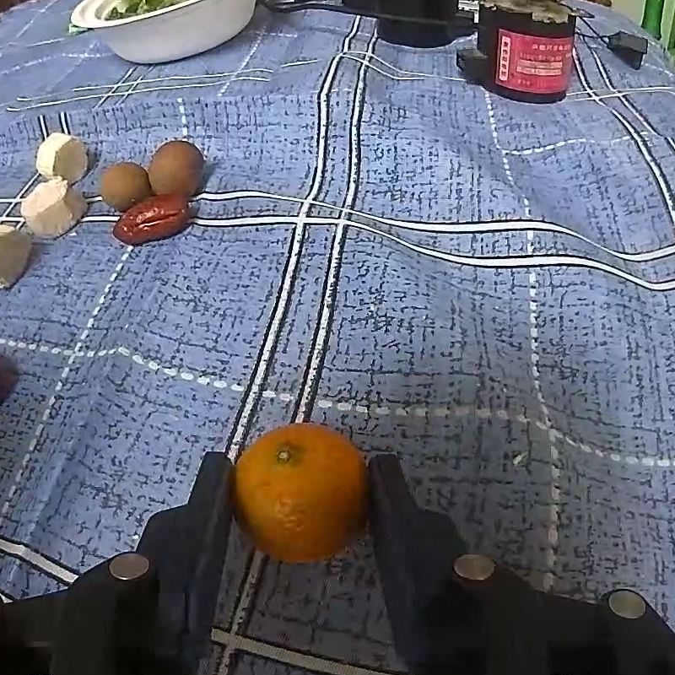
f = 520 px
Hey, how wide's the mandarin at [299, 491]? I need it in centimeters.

3 centimeters

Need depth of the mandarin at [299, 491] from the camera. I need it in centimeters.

11 centimeters

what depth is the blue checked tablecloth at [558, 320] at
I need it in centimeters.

15 centimeters

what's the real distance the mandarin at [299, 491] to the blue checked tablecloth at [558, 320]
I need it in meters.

0.10 meters

